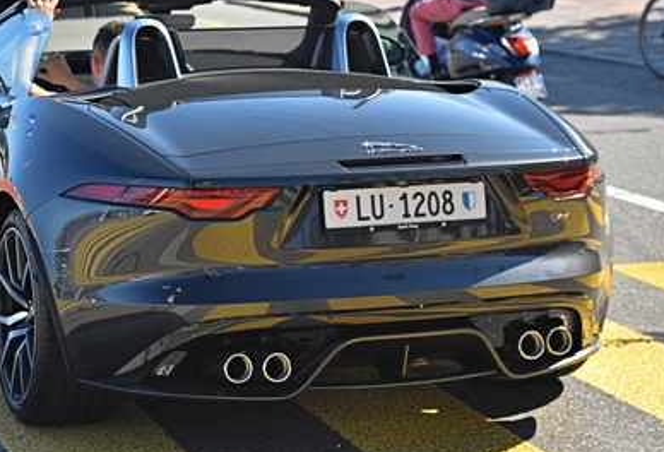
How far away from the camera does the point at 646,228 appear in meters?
8.87

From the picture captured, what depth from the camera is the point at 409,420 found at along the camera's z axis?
5488mm

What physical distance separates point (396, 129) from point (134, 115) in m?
0.76

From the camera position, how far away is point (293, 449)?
5.18 metres

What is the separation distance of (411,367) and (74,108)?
1.25 m

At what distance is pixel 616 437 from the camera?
5.36 m

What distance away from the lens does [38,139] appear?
17.1 feet

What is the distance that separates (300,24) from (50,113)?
1.44 m

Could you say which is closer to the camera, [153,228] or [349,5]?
[153,228]

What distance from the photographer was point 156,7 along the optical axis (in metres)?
6.21

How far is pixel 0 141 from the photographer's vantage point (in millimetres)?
5514

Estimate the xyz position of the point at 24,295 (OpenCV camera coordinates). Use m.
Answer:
(-0.92, 0.21, 5.31)

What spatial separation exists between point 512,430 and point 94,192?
4.89 ft

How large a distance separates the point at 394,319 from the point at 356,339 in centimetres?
12

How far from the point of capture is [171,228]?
473 cm

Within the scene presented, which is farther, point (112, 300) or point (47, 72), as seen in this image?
point (47, 72)

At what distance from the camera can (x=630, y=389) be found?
5893 mm

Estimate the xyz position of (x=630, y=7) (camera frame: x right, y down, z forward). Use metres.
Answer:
(3.50, -2.56, 21.14)

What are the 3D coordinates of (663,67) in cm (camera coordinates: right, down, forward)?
(280, -134, 1526)

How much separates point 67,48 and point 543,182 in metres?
2.36
